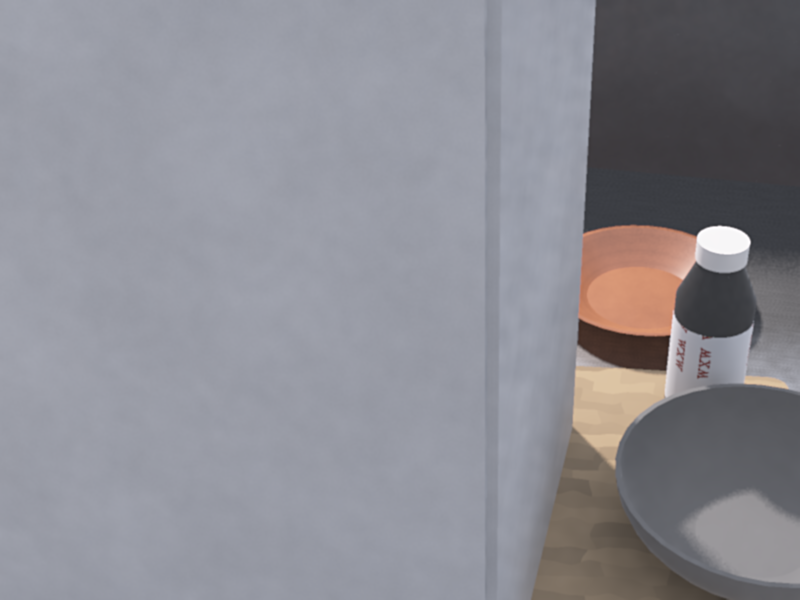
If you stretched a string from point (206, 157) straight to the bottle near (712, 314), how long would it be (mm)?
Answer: 383 millimetres
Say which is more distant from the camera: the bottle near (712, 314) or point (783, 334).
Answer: point (783, 334)
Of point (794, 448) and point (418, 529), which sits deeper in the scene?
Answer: point (794, 448)
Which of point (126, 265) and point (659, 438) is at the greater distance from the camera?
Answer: point (659, 438)
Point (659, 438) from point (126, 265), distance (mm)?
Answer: 375 millimetres
